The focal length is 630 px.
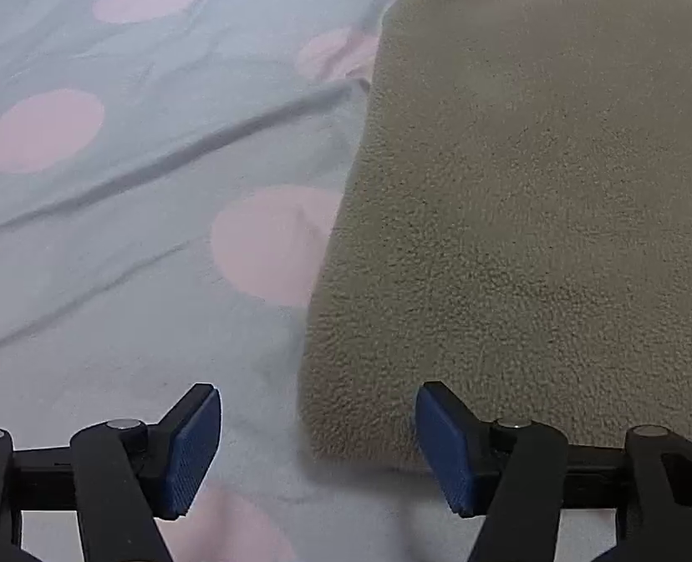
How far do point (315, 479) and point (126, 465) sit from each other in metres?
0.13

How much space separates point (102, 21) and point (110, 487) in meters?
0.41

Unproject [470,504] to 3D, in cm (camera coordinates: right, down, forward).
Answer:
(2.1, 3.8, 9.9)

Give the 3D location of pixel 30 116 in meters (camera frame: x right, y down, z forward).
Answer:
(-0.189, -0.097, 0.330)

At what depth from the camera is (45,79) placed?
355 mm

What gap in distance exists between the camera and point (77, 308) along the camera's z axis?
0.822 feet

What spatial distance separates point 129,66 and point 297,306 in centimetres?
21.7

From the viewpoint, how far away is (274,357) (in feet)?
0.79

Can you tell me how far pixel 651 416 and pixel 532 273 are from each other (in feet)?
0.20

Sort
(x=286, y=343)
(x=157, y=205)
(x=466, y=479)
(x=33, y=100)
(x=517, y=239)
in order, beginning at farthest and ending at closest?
(x=33, y=100), (x=157, y=205), (x=286, y=343), (x=517, y=239), (x=466, y=479)

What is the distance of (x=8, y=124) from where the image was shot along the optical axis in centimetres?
32.7

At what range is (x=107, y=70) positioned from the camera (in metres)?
0.36

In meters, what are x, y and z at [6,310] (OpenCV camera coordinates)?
(-0.150, 0.014, 0.248)

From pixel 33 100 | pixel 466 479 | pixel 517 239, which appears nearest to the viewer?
pixel 466 479

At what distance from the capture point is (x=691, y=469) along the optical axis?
8.4cm

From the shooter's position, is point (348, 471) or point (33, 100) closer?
point (348, 471)

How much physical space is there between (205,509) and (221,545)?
1.4cm

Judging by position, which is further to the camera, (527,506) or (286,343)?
(286,343)

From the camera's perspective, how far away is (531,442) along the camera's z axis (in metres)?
0.10

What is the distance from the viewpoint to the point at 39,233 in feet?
0.90

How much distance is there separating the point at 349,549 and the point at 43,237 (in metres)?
0.20

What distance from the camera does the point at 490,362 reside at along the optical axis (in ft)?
0.59

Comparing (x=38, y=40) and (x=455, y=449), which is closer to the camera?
(x=455, y=449)
